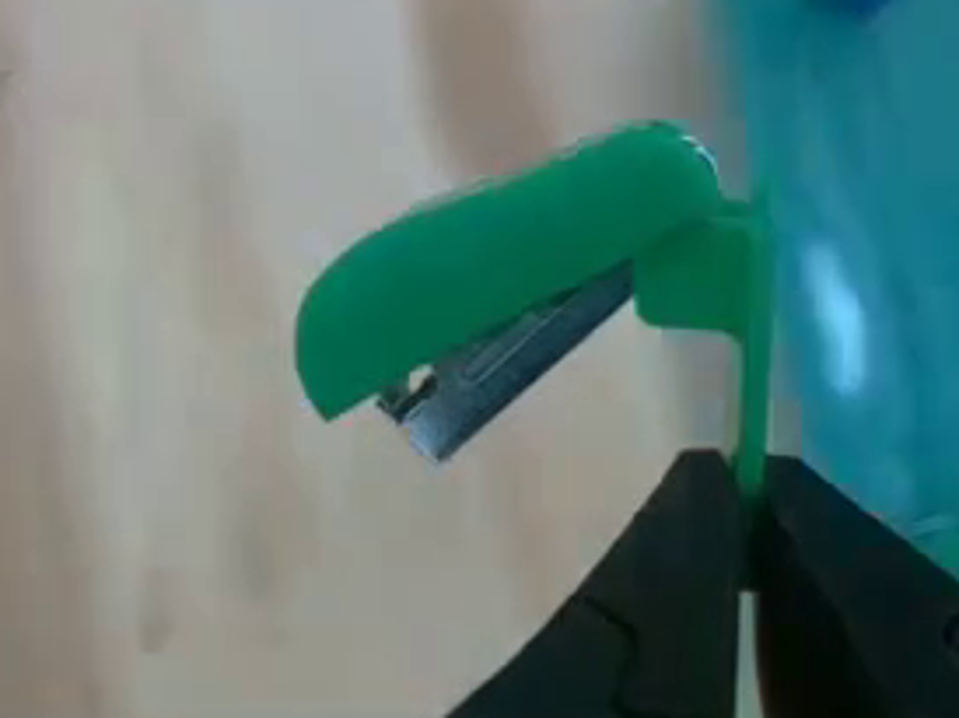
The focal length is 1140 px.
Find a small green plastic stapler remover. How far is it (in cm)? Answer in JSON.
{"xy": [449, 306], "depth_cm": 10.0}
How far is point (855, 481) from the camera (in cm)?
25.9
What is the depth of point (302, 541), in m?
0.254
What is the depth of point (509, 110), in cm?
26.7
